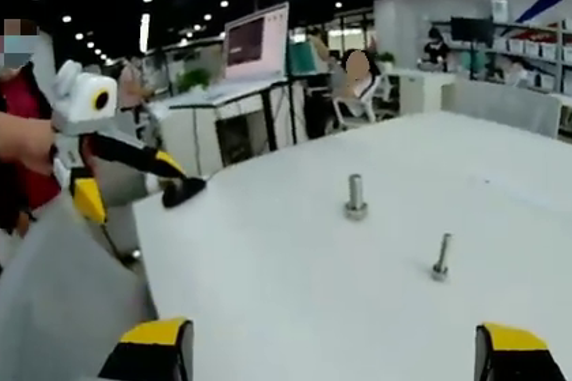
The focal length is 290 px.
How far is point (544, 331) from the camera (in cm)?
20.6
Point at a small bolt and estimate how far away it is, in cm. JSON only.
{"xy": [440, 270], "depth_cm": 29.4}
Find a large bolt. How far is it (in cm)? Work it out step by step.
Position in the image: (356, 208)
Opposite edges: (356, 174), (356, 219)
Span in the image = 219 − 174 = 45 px
Physical span ≈ 6.7 cm
Distance from the camera = focal length × physical span ÷ span in the image = 290 × 6.7 ÷ 45 = 43.2 cm
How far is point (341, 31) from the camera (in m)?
4.554
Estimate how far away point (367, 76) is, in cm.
208.9
